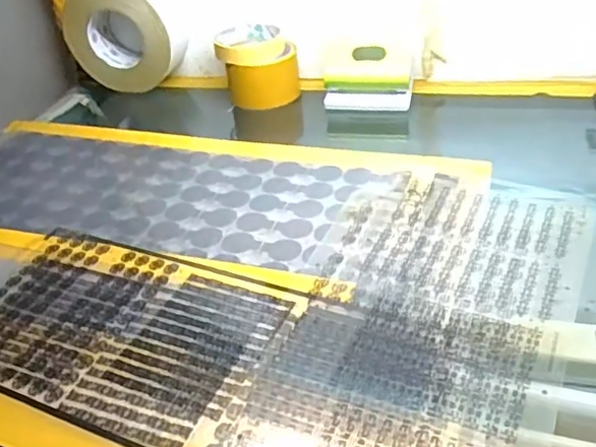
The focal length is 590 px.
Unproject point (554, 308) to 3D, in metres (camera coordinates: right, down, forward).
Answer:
(0.177, 0.058, 0.406)

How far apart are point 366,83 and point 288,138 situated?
0.455ft

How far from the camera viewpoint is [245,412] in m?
0.354

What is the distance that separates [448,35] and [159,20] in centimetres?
35.1

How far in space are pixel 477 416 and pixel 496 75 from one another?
0.507 m

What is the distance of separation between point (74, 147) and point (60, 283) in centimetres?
24.6

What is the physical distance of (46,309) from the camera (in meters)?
0.449

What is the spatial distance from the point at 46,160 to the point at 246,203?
254mm

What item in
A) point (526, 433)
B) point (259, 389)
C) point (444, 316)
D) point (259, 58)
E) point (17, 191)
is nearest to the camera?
point (526, 433)

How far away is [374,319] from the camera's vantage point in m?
0.410

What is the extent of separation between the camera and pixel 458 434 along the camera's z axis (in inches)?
12.95

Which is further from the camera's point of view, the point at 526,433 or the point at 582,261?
the point at 582,261

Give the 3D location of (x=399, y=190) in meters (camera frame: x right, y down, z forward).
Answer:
(0.091, -0.030, 0.533)

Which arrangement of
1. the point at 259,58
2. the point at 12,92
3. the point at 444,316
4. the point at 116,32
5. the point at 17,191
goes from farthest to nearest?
1. the point at 12,92
2. the point at 116,32
3. the point at 259,58
4. the point at 17,191
5. the point at 444,316

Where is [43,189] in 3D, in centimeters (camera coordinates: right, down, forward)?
(-25.9, -3.5, 60.1)

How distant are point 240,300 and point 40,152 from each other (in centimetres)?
35.6

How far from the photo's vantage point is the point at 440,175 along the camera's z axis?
544 mm

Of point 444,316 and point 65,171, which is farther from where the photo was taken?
point 65,171

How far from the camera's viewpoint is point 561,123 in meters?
0.704

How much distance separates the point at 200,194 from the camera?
1.841 ft

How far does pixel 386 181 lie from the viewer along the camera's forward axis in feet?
1.792

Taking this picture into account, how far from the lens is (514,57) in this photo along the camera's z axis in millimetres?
719

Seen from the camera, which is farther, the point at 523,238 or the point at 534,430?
the point at 523,238
